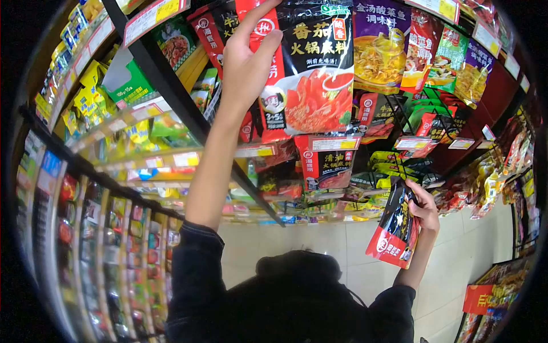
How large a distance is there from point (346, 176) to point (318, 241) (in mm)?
1159

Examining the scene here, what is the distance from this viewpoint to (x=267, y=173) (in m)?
0.716

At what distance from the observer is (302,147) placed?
16.13 inches

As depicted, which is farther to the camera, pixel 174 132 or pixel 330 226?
pixel 330 226

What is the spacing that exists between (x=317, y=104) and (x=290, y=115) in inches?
1.67

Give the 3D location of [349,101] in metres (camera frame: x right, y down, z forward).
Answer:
(0.104, -0.099, 0.234)

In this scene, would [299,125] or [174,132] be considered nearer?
[299,125]

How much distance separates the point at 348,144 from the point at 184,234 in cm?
35.8

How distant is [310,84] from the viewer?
8.43 inches

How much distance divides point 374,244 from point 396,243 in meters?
0.069

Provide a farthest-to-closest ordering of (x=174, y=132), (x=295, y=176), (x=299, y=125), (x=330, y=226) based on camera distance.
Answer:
(x=330, y=226)
(x=295, y=176)
(x=174, y=132)
(x=299, y=125)

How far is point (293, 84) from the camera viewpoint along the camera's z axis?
0.710ft

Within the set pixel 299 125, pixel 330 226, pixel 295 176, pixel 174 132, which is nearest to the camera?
pixel 299 125

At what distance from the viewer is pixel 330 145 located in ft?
1.068

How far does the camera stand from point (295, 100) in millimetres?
231

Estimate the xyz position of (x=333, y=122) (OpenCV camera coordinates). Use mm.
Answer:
(82, -69, 253)

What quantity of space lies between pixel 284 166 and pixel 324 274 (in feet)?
1.471

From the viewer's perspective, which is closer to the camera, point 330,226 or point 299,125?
point 299,125

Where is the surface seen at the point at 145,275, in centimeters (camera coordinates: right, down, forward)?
(-103.4, 81.9, 85.0)

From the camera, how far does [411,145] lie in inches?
11.91

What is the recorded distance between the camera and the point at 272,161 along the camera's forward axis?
56.5cm

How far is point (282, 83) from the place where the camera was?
0.216 meters

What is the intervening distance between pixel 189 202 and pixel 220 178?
0.262 feet
